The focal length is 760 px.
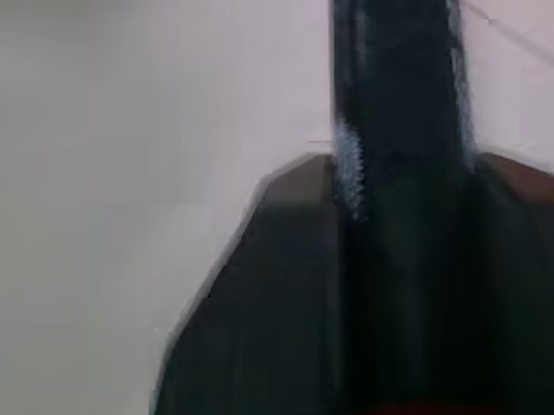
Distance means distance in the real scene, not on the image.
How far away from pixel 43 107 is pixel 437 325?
0.374 feet

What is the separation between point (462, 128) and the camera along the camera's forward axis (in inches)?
3.50

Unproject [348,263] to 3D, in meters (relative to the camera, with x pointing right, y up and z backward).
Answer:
(0.008, -0.006, -0.083)

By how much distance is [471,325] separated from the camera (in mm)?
77

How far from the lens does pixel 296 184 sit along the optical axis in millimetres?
86

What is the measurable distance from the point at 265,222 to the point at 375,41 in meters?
0.031

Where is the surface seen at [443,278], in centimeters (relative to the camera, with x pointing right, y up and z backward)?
(1.7, -0.7, -7.8)

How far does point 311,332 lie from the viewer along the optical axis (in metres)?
0.064

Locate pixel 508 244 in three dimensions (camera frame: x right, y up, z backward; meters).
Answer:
(0.022, -0.004, -0.074)

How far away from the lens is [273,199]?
0.262 feet

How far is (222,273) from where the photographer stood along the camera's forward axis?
71 mm

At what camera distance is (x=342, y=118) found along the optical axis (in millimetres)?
92

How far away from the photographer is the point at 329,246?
0.071 metres

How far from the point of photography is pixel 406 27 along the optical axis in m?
0.093
